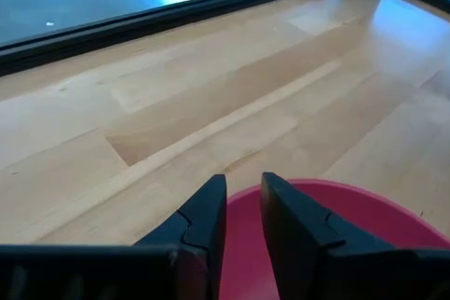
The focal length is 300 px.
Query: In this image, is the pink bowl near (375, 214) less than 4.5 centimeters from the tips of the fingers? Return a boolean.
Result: false
